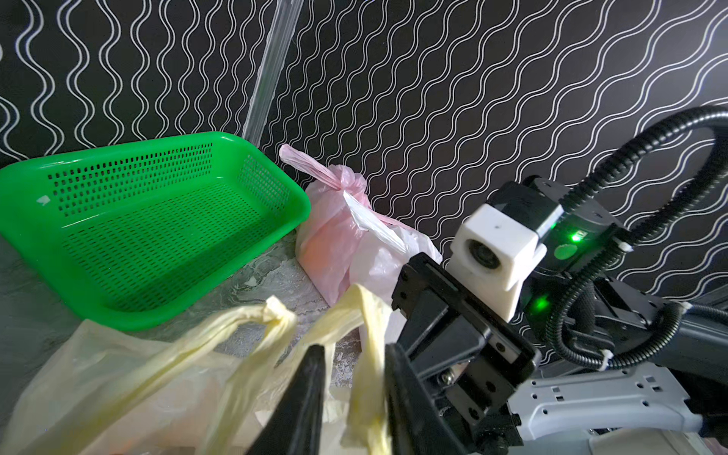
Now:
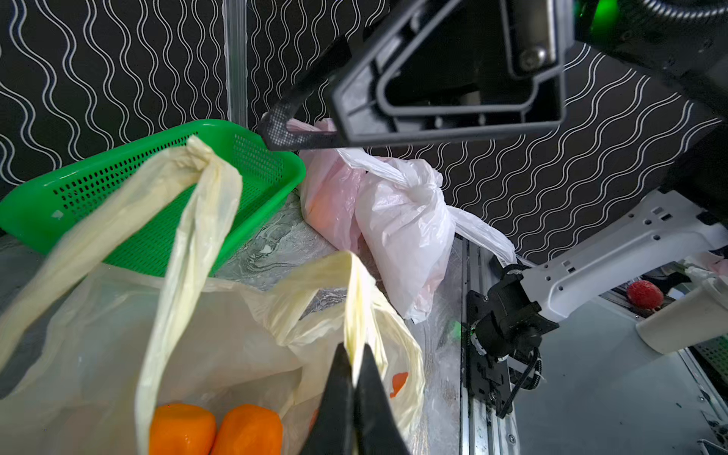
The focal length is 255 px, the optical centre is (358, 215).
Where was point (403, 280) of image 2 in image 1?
hidden
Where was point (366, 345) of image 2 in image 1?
moved
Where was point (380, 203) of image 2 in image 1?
[377, 268]
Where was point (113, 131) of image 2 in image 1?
[127, 121]
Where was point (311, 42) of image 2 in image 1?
[344, 91]
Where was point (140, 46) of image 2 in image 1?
[181, 50]
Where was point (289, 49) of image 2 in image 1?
[321, 89]
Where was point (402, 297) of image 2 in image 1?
hidden
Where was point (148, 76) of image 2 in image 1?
[178, 78]
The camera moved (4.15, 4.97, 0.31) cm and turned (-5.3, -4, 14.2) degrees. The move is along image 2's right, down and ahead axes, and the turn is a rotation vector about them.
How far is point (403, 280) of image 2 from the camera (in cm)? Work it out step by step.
Match in image 1: hidden, so can't triangulate
Estimated depth ≈ 42.0 cm
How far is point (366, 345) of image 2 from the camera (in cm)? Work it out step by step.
Match in image 1: it moved, so can't triangulate
Estimated depth ≈ 8.8 cm
